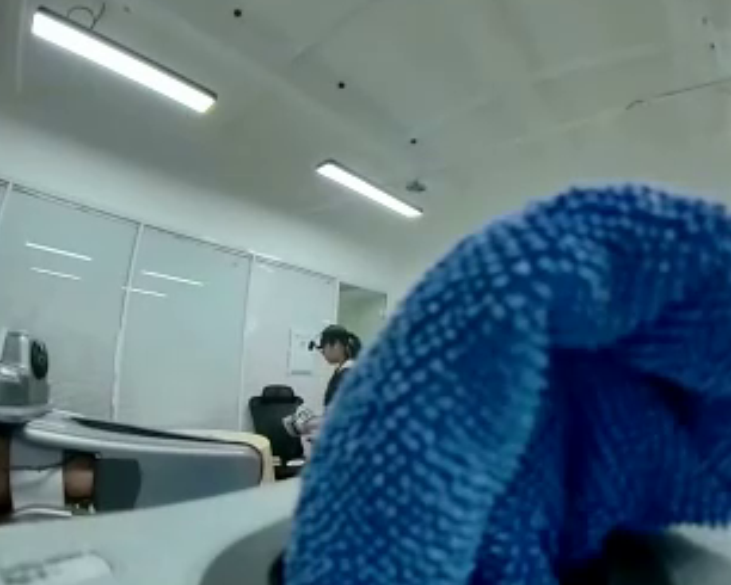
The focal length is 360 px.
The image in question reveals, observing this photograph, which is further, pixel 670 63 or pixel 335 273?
pixel 335 273

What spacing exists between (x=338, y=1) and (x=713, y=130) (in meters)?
3.531

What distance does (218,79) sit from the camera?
2790 millimetres

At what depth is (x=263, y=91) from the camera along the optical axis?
291.5 centimetres

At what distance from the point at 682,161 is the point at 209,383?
5.013m

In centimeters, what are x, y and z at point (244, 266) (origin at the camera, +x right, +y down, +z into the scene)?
(-116.1, -24.4, 349.5)

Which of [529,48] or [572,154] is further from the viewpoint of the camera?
[572,154]

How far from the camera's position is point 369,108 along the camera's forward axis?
3180 mm

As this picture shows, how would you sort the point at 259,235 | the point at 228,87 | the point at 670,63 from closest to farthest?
the point at 670,63, the point at 228,87, the point at 259,235

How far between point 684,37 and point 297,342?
14.351ft

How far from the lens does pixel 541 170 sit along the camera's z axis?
3.717 meters

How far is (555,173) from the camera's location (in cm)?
359.0

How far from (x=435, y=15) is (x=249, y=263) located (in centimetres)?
268.3

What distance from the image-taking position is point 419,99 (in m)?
2.956

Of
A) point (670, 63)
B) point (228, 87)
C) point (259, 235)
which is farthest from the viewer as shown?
point (259, 235)

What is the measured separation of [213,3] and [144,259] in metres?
1.991

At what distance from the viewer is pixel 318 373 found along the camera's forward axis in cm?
394.8

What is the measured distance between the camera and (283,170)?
3798mm

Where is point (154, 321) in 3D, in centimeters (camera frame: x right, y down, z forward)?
(-172.6, 23.9, 286.5)

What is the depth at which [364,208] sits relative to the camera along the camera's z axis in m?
4.588

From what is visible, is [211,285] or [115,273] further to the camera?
[211,285]

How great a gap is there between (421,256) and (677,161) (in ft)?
10.898

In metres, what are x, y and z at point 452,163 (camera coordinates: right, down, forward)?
(0.936, -1.444, 3.776)
